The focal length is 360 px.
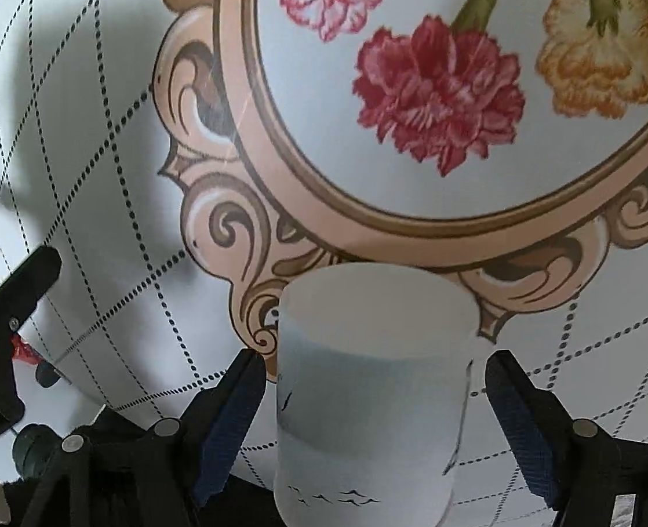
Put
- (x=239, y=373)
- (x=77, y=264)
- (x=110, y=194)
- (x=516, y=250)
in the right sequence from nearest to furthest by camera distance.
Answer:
(x=239, y=373), (x=516, y=250), (x=110, y=194), (x=77, y=264)

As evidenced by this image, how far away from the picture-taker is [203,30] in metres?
0.114

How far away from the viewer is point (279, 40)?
110 millimetres

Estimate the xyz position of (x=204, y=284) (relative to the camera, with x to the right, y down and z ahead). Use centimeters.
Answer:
(-5.9, 1.0, 17.0)

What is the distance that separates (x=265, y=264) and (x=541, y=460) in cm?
12.8

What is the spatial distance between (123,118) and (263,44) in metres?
0.079

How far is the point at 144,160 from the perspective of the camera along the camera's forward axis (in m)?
0.147

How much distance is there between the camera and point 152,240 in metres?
0.166

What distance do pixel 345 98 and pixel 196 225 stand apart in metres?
0.086

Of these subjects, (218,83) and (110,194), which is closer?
(218,83)

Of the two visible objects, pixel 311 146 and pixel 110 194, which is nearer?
pixel 311 146

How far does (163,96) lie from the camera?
5.13 inches

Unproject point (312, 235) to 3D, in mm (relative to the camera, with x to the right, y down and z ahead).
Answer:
(-5, -11, 143)

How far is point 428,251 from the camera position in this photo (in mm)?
133

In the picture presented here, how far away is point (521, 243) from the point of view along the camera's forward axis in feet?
0.396

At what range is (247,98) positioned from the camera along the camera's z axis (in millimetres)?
123

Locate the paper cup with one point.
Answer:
(371, 406)

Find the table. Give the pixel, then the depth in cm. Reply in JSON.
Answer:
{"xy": [87, 192], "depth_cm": 16.5}
